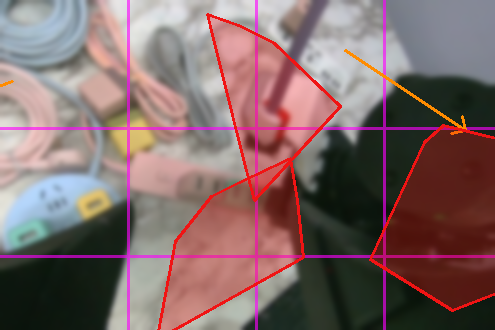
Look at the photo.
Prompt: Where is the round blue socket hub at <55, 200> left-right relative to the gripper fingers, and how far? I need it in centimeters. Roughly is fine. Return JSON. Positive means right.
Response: {"right_cm": -15}

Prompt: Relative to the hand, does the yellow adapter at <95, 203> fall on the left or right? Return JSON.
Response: {"value": "left"}

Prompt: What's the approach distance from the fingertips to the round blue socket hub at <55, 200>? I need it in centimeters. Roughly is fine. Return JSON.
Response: {"value_cm": 8}

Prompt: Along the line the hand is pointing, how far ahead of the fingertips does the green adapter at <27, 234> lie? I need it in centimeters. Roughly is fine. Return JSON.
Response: {"value_cm": 3}

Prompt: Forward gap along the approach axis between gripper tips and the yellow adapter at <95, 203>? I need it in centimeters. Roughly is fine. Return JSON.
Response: {"value_cm": 6}

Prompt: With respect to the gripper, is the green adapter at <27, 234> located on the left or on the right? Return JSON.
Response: {"value": "left"}

